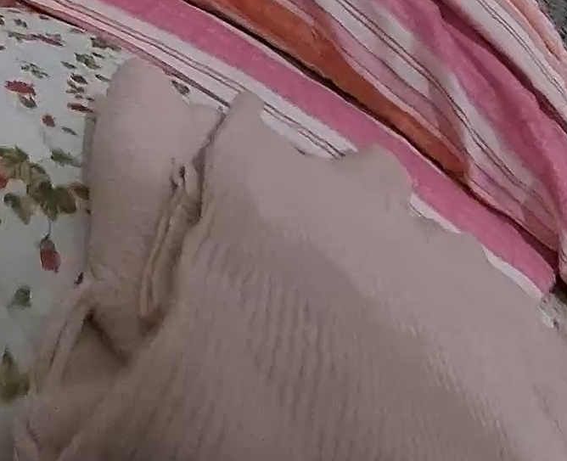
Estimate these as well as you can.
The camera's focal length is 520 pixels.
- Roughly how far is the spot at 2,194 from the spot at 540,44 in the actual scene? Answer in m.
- About 0.434m
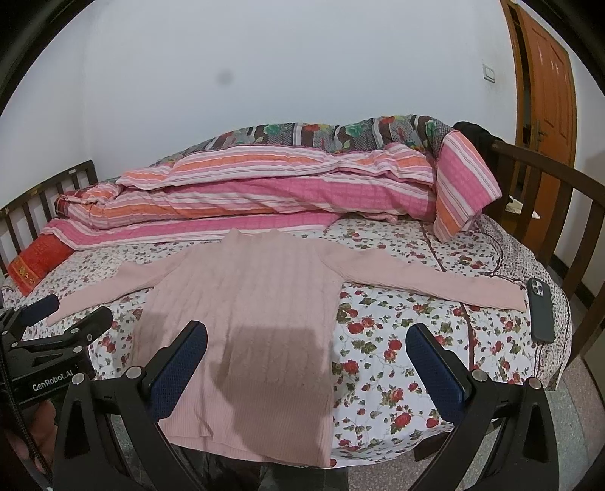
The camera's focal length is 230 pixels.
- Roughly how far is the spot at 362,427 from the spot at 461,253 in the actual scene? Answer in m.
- About 0.465m
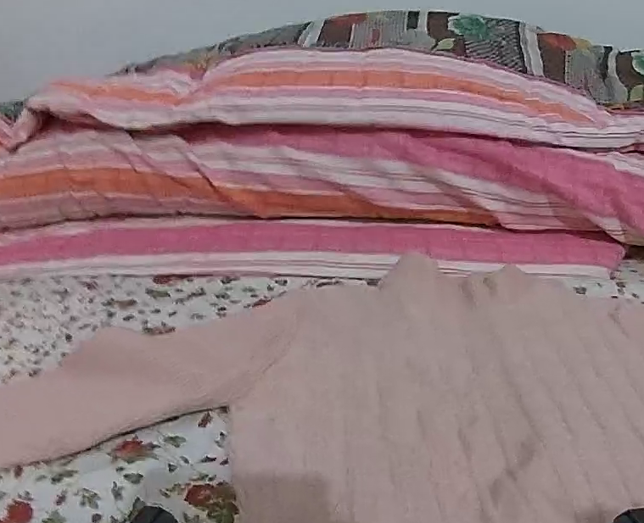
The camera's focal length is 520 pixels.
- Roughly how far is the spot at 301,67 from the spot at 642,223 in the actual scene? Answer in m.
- About 0.449m
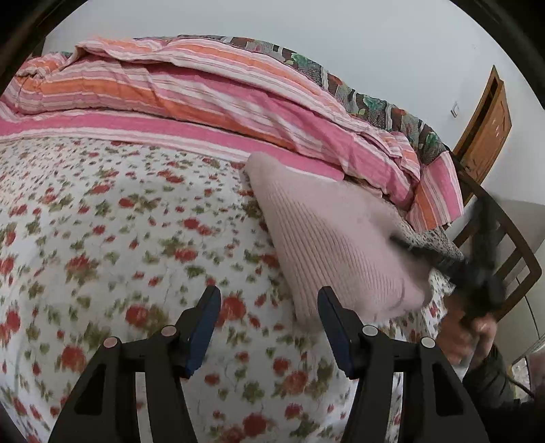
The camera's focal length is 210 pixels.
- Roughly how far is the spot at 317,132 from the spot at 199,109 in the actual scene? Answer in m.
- About 0.264m
